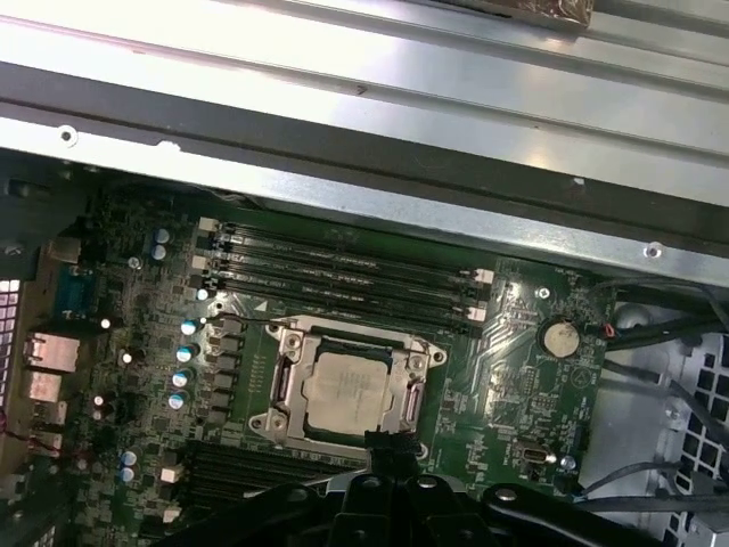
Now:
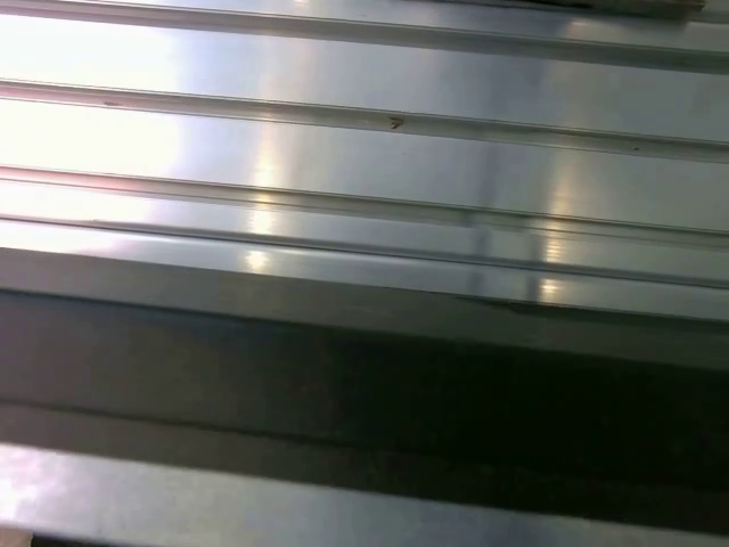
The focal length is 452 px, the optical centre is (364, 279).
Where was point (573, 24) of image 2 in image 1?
[496, 29]
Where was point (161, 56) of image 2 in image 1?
[183, 19]
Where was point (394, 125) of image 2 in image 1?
[360, 92]
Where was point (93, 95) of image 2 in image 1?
[126, 44]
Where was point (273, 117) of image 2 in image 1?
[268, 76]
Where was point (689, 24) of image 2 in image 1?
[578, 38]
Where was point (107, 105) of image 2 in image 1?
[137, 53]
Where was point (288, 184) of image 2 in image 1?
hidden
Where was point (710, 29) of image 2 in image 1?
[592, 44]
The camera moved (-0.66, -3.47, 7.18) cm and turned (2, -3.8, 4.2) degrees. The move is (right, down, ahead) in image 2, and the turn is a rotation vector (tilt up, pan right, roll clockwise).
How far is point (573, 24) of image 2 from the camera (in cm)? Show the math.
In image 1: (496, 29)
Lens distortion: small
Without the rotation = (496, 29) rotated by (-2, 3.8, -4.2) degrees = (508, 34)
Parallax in x = 508 - 573 = -65 px
Pixels from centre = 508 - 364 = 144 px
Depth = (focal length * move right - pixels from centre * move ahead) / parallax = (452 * (-0.66) - 144 * 7.18) / (-65) = (-298.32 - 1033.92) / (-65) = -1332.24 / (-65) = 20.5 cm
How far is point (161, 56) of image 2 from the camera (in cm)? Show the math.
In image 1: (183, 19)
Lens distortion: small
Without the rotation = (183, 19) rotated by (-2, 3.8, -4.2) degrees = (203, 58)
Parallax in x = 203 - 161 = 42 px
Pixels from centre = 203 - 364 = -161 px
Depth = (focal length * move right - pixels from centre * move ahead) / parallax = (452 * (-0.66) - (-161) * 7.18) / 42 = (-298.32 - (-1155.98)) / 42 = 857.66 / 42 = 20.4 cm
